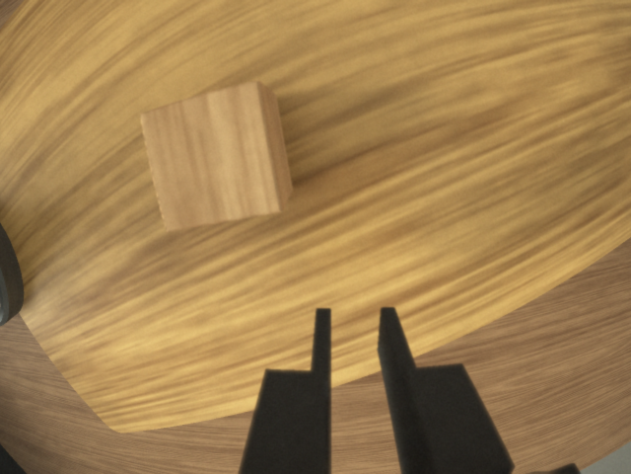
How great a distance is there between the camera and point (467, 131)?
0.424 feet

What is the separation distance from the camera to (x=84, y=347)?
173mm

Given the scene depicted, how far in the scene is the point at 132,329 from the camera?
0.166m

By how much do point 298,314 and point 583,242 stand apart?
17.1 centimetres

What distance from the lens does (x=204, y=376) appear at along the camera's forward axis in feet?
0.574

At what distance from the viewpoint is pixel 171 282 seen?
15.5 centimetres

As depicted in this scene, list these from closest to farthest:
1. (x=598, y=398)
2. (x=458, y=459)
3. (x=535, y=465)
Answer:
1. (x=458, y=459)
2. (x=598, y=398)
3. (x=535, y=465)

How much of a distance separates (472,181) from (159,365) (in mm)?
204

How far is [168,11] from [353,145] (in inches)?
4.27

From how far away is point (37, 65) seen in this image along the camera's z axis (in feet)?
0.382

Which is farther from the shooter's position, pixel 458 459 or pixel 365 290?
pixel 365 290

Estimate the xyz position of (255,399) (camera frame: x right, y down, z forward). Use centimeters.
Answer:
(-3.7, 10.0, 18.0)

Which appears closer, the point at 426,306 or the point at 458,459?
the point at 458,459

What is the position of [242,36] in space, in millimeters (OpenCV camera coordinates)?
(-32, -86, 118)

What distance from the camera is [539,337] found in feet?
0.546

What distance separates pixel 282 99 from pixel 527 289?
0.536ft

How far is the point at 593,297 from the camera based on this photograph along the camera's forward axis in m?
0.158
